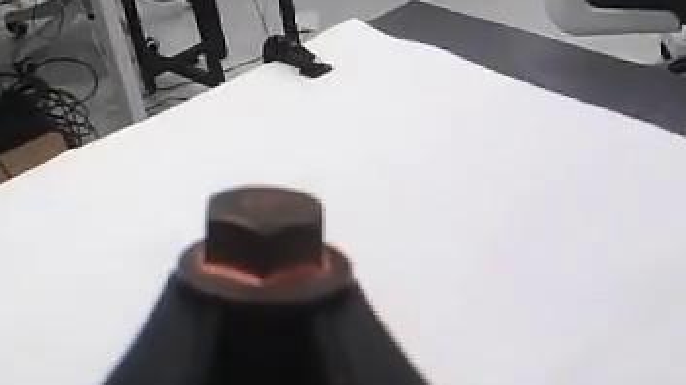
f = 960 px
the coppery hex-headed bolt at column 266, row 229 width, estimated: 1.3 centimetres
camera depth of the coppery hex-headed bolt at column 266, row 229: 10.6 centimetres
